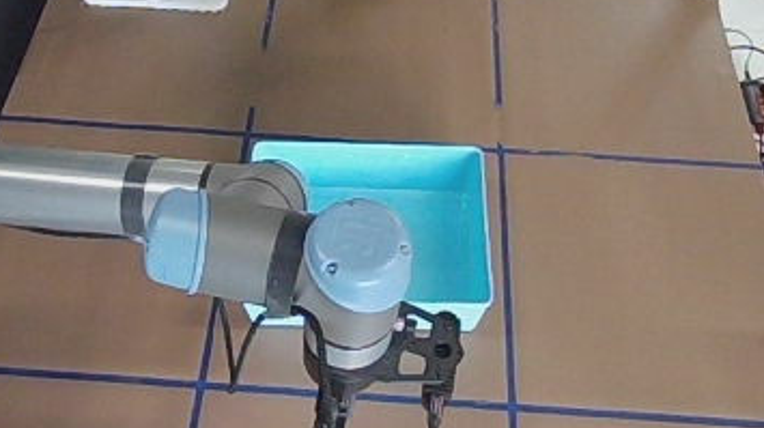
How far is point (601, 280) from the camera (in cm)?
111.3
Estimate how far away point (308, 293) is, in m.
0.566
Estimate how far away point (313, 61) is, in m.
1.344
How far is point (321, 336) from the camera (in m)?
0.619
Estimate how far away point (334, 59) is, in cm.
134.7
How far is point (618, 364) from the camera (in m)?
1.039
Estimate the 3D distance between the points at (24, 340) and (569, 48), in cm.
96.6
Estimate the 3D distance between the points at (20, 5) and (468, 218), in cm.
98.1
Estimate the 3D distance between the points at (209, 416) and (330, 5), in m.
0.749
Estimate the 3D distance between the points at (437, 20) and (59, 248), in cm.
72.9
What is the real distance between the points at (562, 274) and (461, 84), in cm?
36.6
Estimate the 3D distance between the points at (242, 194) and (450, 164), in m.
0.579
